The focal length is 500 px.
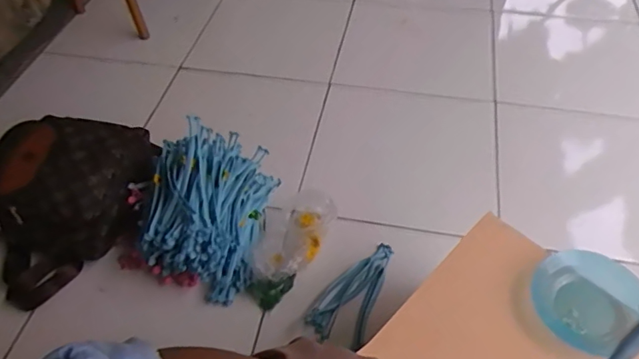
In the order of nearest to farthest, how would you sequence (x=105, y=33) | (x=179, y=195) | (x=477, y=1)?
(x=179, y=195) < (x=105, y=33) < (x=477, y=1)

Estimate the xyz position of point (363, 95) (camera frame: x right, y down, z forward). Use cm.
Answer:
(10.0, -19.0, 112.4)

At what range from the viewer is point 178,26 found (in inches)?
58.35

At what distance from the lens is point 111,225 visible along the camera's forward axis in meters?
0.880

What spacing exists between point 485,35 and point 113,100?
1.017 m

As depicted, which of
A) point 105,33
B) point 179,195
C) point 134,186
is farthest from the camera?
point 105,33

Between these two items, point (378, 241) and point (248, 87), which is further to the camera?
point (248, 87)

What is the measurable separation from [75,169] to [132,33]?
2.102 ft

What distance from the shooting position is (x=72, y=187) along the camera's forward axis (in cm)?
81.8

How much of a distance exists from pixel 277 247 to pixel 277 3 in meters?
0.775

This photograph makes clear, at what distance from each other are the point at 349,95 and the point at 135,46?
621mm

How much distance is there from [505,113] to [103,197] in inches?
33.58

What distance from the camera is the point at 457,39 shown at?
1.341 metres

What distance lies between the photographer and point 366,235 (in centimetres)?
91.8

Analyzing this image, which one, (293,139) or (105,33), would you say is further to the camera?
(105,33)

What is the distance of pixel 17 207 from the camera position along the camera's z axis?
83.0 centimetres

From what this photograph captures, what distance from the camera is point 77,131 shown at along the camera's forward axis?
0.867 m

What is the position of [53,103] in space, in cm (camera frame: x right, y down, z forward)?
(-62.0, -17.8, 116.3)

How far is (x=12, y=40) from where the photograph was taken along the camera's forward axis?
120.0 centimetres

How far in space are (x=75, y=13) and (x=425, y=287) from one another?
4.002 feet

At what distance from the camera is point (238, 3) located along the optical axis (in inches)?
57.08

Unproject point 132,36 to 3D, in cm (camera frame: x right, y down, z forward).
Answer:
(-50.4, -38.5, 134.3)

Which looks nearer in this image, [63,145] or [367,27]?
[63,145]
